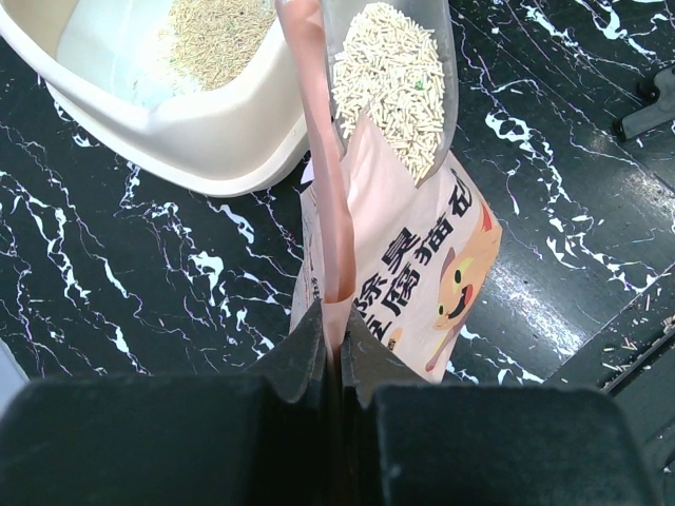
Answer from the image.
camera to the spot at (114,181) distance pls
Roughly 45.1 centimetres
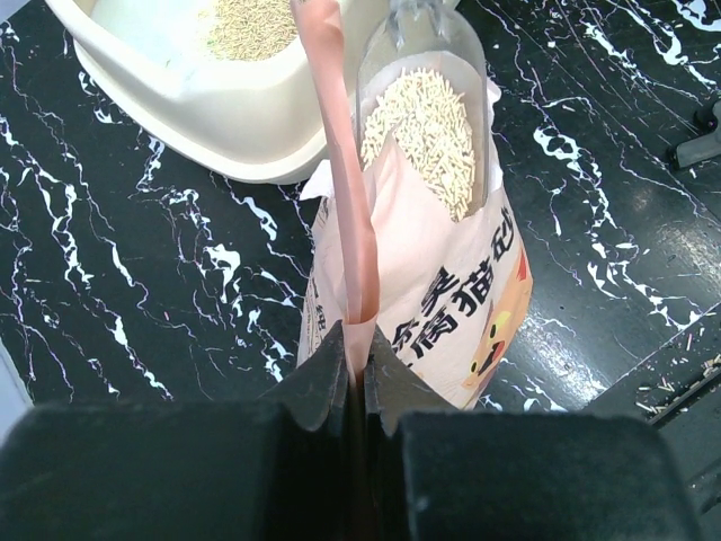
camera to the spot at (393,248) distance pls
Roughly 15.0 centimetres
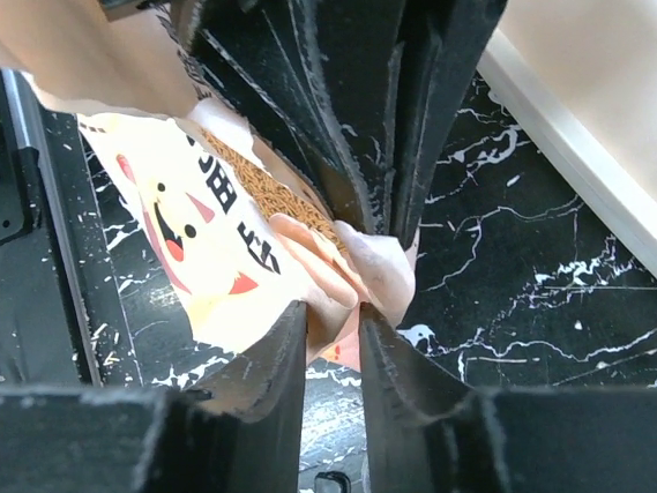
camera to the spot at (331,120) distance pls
Roughly 8.5 centimetres
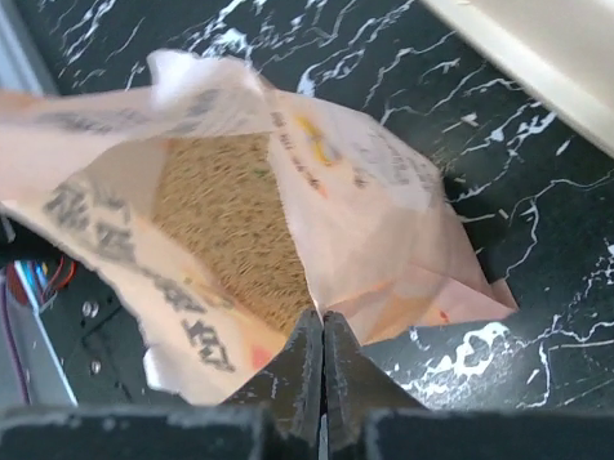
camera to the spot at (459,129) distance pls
Roughly 32.8 centimetres
